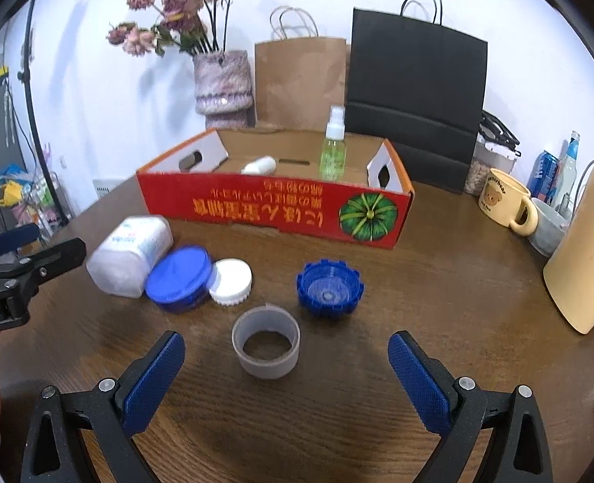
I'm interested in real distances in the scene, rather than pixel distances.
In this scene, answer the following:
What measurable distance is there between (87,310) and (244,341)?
172 mm

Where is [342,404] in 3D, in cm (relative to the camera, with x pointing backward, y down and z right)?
(-13.1, 10.4, 3.1)

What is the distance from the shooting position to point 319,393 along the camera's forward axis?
13.8cm

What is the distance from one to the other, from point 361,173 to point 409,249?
206 mm

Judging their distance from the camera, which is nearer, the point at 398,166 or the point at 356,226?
the point at 356,226

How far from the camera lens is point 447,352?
0.515 ft

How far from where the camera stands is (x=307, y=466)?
0.097m

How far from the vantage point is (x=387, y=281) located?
0.218 metres

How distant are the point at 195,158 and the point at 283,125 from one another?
213mm

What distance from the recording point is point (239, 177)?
235 mm

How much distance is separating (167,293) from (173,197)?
5.74 inches

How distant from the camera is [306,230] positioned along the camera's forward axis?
264mm

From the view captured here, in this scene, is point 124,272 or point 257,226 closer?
point 124,272

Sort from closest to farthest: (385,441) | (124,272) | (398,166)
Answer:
(385,441)
(124,272)
(398,166)

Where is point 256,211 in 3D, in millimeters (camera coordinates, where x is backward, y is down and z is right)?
(-260, -32, -43)

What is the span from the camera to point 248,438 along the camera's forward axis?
11.1 centimetres

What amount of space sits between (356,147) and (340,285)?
0.293 m

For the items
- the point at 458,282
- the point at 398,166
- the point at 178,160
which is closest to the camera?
the point at 458,282

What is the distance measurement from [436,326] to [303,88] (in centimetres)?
46.7

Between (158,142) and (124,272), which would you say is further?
(158,142)

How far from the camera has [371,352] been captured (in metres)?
0.162

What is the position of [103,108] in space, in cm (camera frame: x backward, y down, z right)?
(-62.9, -54.3, -74.3)

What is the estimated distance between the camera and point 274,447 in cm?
10.7
